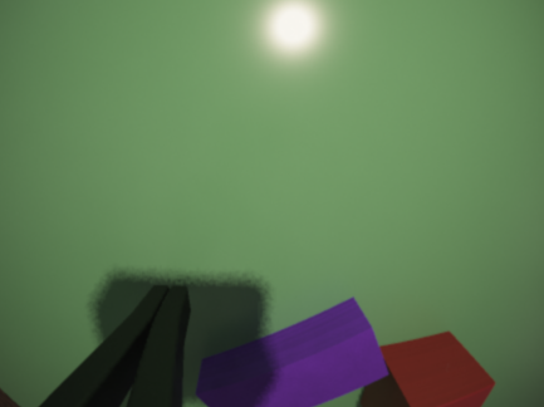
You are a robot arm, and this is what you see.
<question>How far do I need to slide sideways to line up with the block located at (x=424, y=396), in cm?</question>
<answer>11.1 cm right</answer>
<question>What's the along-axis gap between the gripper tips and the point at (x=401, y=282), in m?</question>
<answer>0.014 m</answer>
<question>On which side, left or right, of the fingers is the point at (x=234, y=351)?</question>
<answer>Right</answer>
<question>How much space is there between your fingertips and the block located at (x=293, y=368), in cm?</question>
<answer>5.9 cm</answer>
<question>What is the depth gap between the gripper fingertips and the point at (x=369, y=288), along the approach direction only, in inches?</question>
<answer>0.5 in</answer>
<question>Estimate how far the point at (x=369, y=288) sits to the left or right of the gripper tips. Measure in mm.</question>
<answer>90 mm right</answer>
